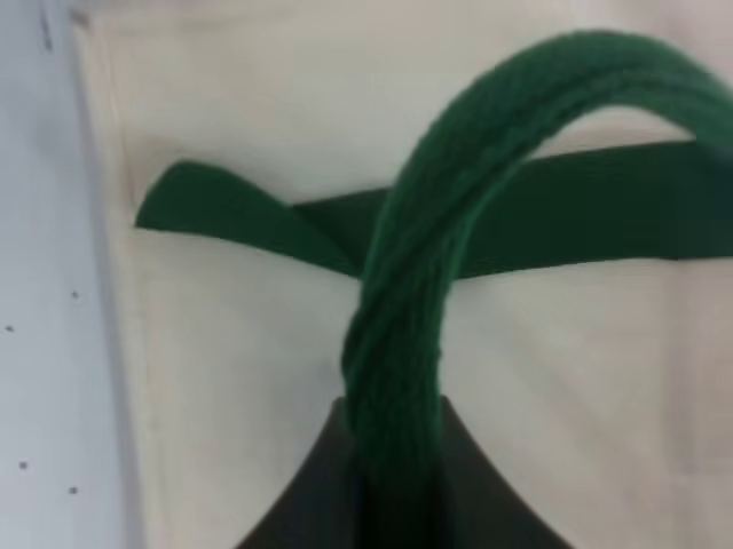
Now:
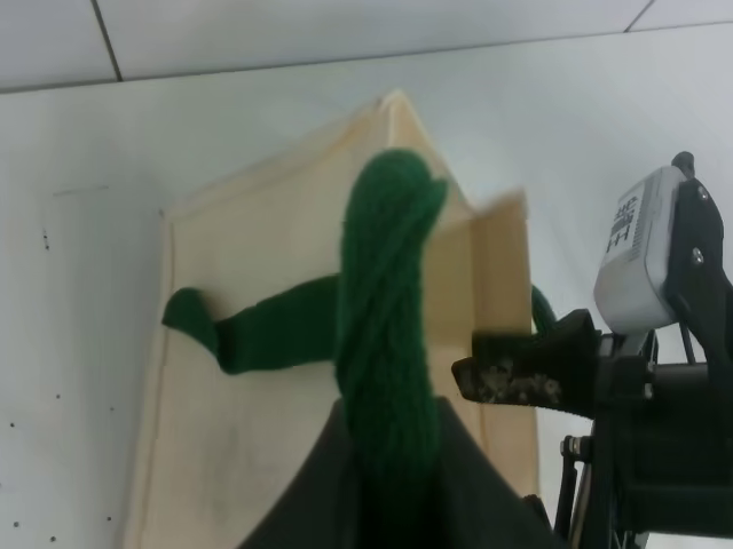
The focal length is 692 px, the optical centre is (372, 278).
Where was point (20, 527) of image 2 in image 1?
[28, 466]
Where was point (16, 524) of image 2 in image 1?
[23, 461]
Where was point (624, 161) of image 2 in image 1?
out of view
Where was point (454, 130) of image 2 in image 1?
out of view
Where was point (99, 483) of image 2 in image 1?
[133, 421]
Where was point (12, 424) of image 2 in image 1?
[12, 327]
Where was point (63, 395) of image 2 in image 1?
[83, 293]
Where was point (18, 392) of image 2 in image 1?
[20, 283]
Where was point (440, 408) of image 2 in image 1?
on the gripper
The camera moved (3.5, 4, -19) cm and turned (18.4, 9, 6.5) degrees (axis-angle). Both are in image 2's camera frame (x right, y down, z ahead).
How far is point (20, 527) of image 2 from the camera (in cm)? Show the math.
In image 1: (28, 466)
Lens distortion: small
Without the rotation = (28, 466) rotated by (-18.4, -9, -6.5) degrees = (-156, 837)
Disparity in y = 837 − 527 = 310 px
Pixels from centre = 837 − 278 = 559 px
Depth = (focal length × move down − pixels from centre × move ahead) ÷ disparity = (692 × 4 − 559 × (-19)) ÷ 310 = (2768 − (-10621)) ÷ 310 = 13389 ÷ 310 = 43.2 cm
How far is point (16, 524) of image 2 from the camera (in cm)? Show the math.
In image 1: (23, 461)
Lens distortion: small
Without the rotation = (23, 461) rotated by (-18.4, -9, -6.5) degrees = (-162, 831)
Disparity in y = 831 − 524 = 307 px
Pixels from centre = 831 − 278 = 553 px
Depth = (focal length × move down − pixels from centre × move ahead) ÷ disparity = (692 × 4 − 553 × (-19)) ÷ 307 = (2768 − (-10507)) ÷ 307 = 13275 ÷ 307 = 43.2 cm
